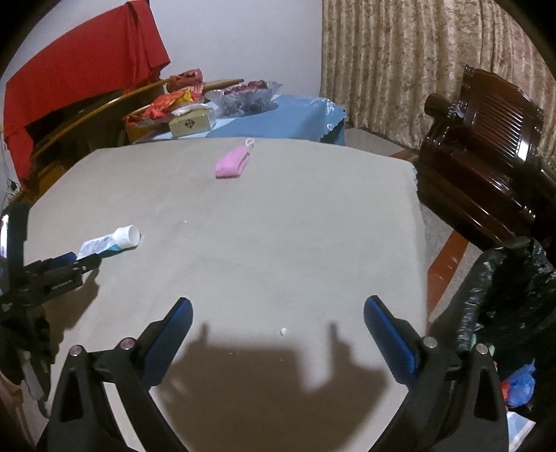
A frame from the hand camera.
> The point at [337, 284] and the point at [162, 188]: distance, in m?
0.312 m
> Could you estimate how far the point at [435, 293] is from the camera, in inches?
25.9 in
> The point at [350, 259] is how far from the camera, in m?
0.200 m
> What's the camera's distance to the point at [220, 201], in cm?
27.7 cm
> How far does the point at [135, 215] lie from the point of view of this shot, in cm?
27.4 cm
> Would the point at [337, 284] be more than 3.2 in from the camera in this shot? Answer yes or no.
yes
